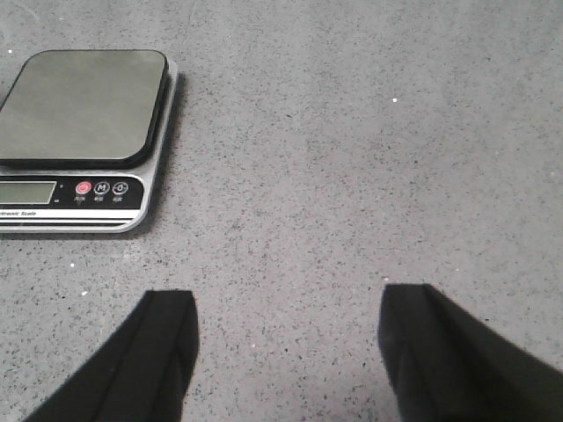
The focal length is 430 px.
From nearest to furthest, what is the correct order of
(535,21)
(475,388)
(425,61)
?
(475,388) < (425,61) < (535,21)

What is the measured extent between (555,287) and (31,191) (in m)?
0.401

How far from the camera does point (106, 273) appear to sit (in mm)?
325

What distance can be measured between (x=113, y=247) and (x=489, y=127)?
1.145 ft

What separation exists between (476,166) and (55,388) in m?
0.363

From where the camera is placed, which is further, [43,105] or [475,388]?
[43,105]

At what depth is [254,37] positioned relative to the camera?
49.9cm

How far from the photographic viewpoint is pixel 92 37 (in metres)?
0.502

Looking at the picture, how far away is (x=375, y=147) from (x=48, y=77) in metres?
0.307

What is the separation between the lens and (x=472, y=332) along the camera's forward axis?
85 mm

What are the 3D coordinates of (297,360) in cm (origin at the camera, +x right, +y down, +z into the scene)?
(1.2, 10.5, 28.6)

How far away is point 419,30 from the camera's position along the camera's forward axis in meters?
0.501

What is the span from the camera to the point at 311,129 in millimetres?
410

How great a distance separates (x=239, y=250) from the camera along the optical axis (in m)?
0.335

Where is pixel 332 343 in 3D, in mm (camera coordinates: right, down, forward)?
(36, 96, 292)

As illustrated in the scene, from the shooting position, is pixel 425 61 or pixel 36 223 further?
pixel 425 61

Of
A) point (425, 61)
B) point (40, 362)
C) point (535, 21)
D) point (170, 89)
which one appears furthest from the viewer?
point (535, 21)

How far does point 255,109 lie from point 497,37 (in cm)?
29.1

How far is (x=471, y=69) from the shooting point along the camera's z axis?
458 millimetres

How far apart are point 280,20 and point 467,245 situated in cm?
34.0

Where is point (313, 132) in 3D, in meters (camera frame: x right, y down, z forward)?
(0.033, -0.065, 0.409)

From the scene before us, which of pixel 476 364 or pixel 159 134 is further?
pixel 159 134

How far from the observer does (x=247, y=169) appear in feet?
1.256
